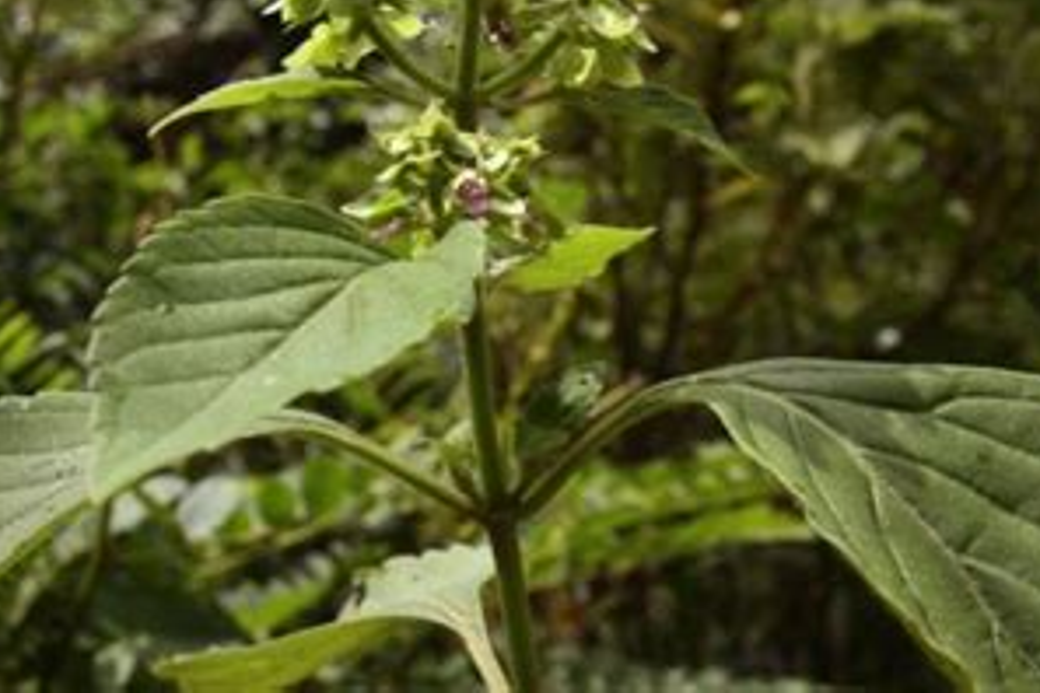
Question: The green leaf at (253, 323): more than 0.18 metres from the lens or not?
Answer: yep

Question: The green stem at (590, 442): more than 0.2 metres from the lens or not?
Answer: yep

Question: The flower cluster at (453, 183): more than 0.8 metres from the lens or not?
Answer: nope

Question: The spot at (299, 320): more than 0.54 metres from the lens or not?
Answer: nope

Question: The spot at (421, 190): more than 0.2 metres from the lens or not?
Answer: yep

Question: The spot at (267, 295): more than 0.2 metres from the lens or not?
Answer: yep

